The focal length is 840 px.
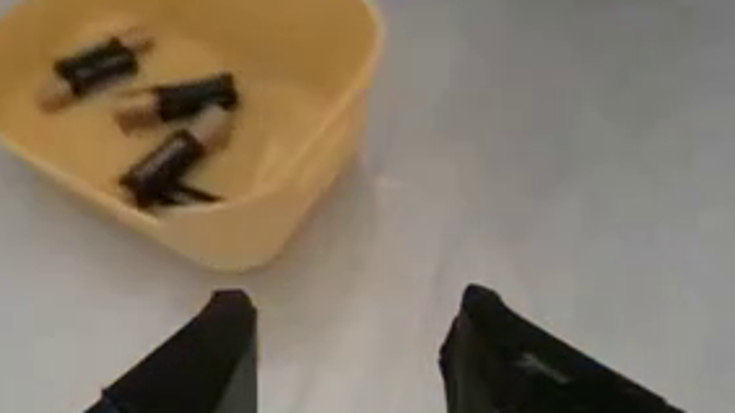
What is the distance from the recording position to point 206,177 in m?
0.314

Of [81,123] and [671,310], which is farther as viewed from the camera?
[81,123]

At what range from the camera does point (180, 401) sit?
2.88 inches

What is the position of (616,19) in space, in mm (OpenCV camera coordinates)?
(101, -77, 362)

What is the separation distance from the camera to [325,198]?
313 millimetres

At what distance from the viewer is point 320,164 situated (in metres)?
0.275

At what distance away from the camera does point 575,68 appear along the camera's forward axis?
0.348 metres

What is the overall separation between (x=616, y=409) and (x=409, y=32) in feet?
0.976

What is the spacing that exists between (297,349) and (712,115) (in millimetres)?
181

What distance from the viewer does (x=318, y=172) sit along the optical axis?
0.910 feet

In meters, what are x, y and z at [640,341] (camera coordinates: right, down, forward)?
(0.086, 0.043, 0.285)

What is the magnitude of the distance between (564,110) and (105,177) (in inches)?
7.04

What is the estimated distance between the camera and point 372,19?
27.9 centimetres

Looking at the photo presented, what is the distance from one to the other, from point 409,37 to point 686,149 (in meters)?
0.115

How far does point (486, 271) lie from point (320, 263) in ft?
0.187

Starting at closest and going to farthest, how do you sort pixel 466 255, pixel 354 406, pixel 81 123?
pixel 354 406 < pixel 466 255 < pixel 81 123

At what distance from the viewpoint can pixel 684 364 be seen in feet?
0.922

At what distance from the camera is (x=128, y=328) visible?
0.930ft

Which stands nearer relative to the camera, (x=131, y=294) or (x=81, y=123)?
(x=131, y=294)

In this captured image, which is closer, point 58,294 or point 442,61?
point 58,294

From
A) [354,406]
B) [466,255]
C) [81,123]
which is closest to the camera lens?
[354,406]

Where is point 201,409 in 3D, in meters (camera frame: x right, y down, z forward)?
(-0.015, 0.017, 0.072)

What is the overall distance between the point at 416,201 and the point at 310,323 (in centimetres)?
6.2
